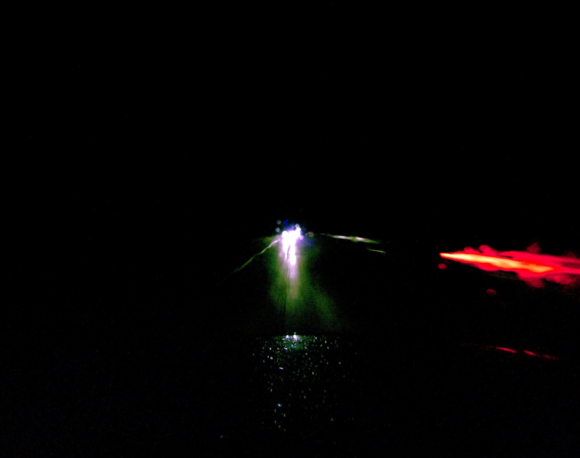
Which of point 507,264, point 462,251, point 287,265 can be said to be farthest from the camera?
point 287,265

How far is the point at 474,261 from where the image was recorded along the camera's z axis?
11.5 feet

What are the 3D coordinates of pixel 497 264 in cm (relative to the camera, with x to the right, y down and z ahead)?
(320, 52, 315)

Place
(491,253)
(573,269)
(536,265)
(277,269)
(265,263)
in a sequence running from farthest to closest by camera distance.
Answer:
1. (265,263)
2. (277,269)
3. (491,253)
4. (536,265)
5. (573,269)

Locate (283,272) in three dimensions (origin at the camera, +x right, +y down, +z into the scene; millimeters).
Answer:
(-307, 1607, 7889)

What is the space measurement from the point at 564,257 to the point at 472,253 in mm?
1100

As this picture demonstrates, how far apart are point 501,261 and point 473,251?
58cm

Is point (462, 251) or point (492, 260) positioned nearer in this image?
point (492, 260)

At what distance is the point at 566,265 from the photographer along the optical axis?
95.8 inches

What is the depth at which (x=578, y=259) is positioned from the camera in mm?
2448

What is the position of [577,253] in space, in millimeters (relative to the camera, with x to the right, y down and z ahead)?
(3718, 295, 2648)

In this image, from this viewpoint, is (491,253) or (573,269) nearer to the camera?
(573,269)

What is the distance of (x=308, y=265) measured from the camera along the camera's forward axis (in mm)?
9482

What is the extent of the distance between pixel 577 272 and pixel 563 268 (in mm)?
177

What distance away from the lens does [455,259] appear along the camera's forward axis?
383 centimetres

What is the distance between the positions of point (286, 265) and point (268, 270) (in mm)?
1126

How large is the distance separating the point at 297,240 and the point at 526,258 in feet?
96.3

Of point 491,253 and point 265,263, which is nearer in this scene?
point 491,253

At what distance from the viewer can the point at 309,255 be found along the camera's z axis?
41.2 ft

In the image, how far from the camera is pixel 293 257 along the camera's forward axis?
1206 cm

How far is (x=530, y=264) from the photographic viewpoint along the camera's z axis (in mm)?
2692

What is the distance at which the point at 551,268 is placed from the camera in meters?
2.52

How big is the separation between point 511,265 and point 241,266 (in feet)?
26.6
